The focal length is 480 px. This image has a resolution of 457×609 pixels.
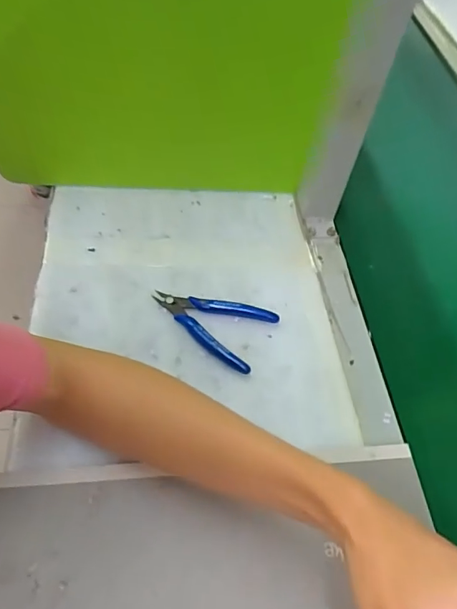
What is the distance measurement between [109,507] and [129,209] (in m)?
0.337

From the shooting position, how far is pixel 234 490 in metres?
0.307

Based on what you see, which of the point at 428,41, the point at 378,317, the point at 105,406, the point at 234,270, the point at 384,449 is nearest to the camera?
the point at 105,406

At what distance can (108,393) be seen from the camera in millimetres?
344

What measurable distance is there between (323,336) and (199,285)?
0.137m

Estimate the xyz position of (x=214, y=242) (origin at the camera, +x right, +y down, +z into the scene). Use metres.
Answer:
(-0.016, -0.070, 0.549)

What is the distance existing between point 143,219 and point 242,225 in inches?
4.53

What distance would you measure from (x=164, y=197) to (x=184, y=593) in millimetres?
424

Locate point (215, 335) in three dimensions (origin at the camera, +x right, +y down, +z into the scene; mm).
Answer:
(-13, 31, 468)

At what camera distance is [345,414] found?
1.416ft

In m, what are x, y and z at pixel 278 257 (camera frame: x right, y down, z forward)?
(0.055, -0.052, 0.538)

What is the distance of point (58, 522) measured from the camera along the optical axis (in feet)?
1.154

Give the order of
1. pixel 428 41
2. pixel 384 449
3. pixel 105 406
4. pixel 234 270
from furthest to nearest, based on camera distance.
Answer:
pixel 428 41 → pixel 234 270 → pixel 384 449 → pixel 105 406

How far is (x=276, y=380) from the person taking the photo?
0.447 metres

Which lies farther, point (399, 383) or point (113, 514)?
point (399, 383)

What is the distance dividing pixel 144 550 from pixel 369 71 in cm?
44.9

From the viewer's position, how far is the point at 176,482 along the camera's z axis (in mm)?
374

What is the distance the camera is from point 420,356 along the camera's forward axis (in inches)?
24.97

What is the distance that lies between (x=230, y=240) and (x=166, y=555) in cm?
33.5

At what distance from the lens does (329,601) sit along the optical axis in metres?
0.336

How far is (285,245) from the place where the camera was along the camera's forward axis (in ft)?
1.823

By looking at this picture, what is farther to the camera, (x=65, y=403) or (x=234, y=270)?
(x=234, y=270)

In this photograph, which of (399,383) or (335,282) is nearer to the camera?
(335,282)
